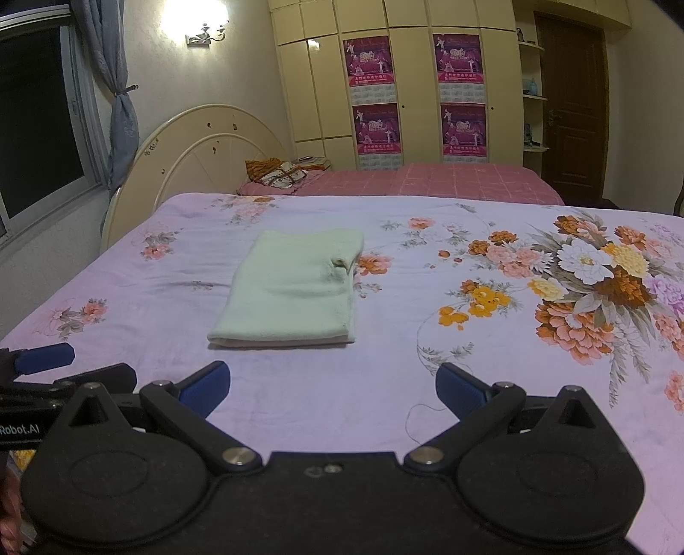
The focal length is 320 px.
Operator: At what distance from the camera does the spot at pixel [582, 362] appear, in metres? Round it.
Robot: It's roughly 0.28 metres from the lens.
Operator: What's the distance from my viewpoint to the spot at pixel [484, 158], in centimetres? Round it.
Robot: Somewhere near 236 centimetres.
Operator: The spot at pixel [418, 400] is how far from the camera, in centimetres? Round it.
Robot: The depth is 29 centimetres.
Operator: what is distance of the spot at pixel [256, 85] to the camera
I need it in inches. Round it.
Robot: Roughly 80 inches.
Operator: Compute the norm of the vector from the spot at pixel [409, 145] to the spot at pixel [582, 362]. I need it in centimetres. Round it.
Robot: 260 centimetres
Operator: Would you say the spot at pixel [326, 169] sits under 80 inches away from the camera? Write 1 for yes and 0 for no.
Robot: 0
